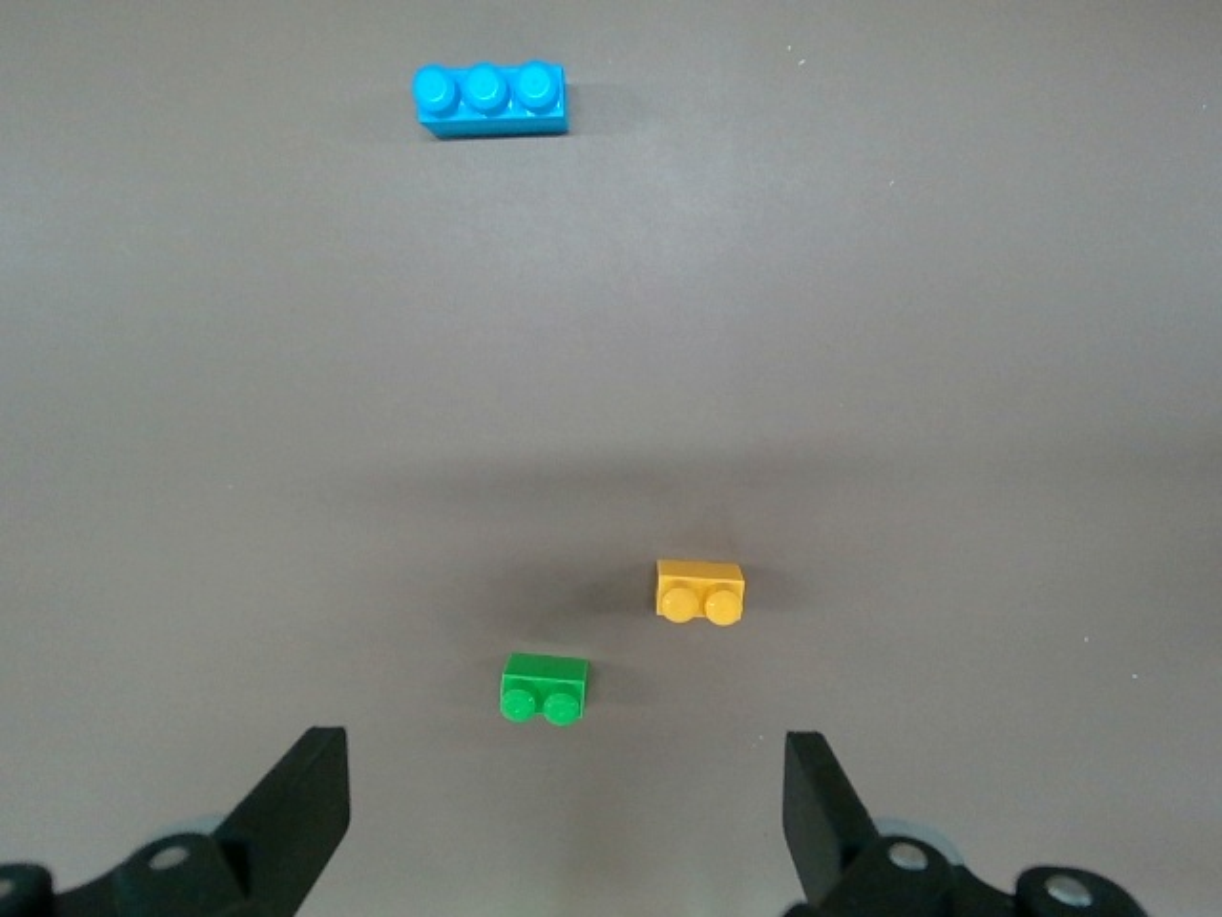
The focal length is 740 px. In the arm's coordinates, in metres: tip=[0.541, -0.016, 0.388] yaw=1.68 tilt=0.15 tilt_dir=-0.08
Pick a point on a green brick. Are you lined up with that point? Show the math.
Green brick: pixel (545, 686)
Where the gripper would land: (617, 426)
Error right in the picture ≈ -0.056 m
Error up in the picture ≈ -0.187 m
Picture right, in the arm's axes = (cos(yaw), sin(yaw)) = (cos(1.68), sin(1.68)) = (-0.109, 0.994)
Picture up, in the arm's axes = (-sin(yaw), cos(yaw)) = (-0.994, -0.109)
Move = error right × picture right + error up × picture up = -0.056 × (-0.109, 0.994) + (-0.187) × (-0.994, -0.109) = (0.192, -0.035) m
Target = tip + move = (0.541, -0.016) + (0.192, -0.035) = (0.733, -0.051) m
Length of the move = √(0.192² + (-0.035)²) = 0.195 m
Lined up (within 0.02 m)? 0.195 ≥ 0.02, so no
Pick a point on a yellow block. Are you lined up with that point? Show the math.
Yellow block: pixel (694, 587)
Where the gripper would land: (617, 426)
Error right in the picture ≈ 0.053 m
Error up in the picture ≈ -0.108 m
Picture right, in the arm's axes = (cos(yaw), sin(yaw)) = (cos(1.68), sin(1.68)) = (-0.109, 0.994)
Picture up, in the arm's axes = (-sin(yaw), cos(yaw)) = (-0.994, -0.109)
Move = error right × picture right + error up × picture up = 0.053 × (-0.109, 0.994) + (-0.108) × (-0.994, -0.109) = (0.102, 0.064) m
Target = tip + move = (0.541, -0.016) + (0.102, 0.064) = (0.643, 0.048) m
Length of the move = √(0.102² + 0.064²) = 0.120 m
Lined up (within 0.02 m)? 0.120 ≥ 0.02, so no
